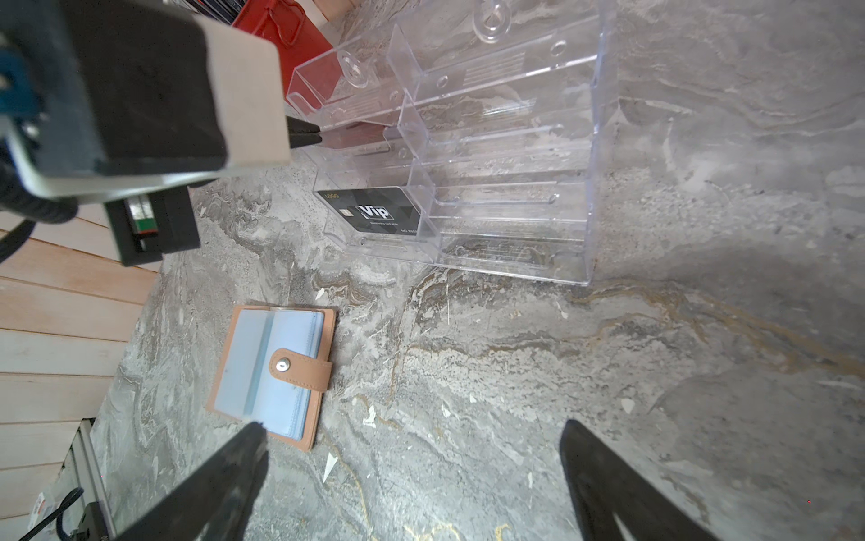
Straight-line range from the fingertips to the black card: 15 cm.
